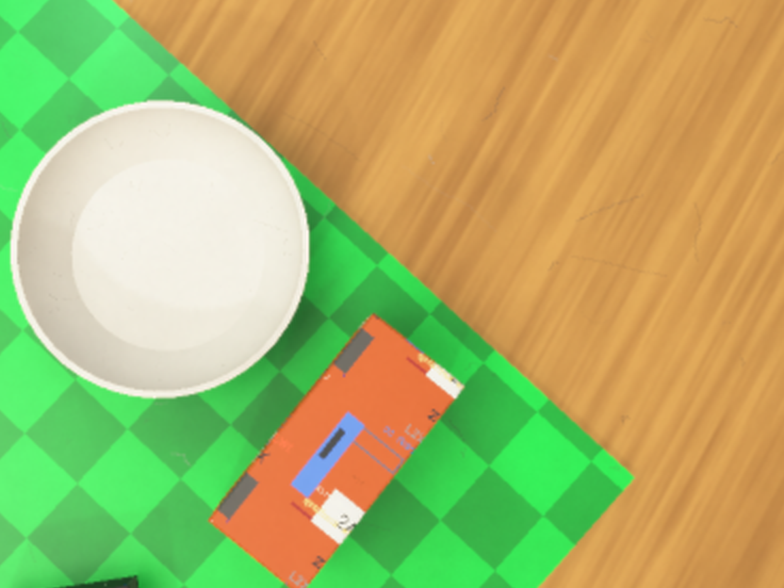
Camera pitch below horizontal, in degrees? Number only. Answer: 84
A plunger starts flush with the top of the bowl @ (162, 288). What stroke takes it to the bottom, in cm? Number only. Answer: 2.6
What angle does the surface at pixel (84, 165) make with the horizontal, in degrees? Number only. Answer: 54
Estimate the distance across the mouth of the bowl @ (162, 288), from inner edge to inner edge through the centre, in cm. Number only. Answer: 11.0
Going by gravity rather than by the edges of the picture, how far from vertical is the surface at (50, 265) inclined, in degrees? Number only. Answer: 39
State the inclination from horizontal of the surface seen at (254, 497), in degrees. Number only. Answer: 0
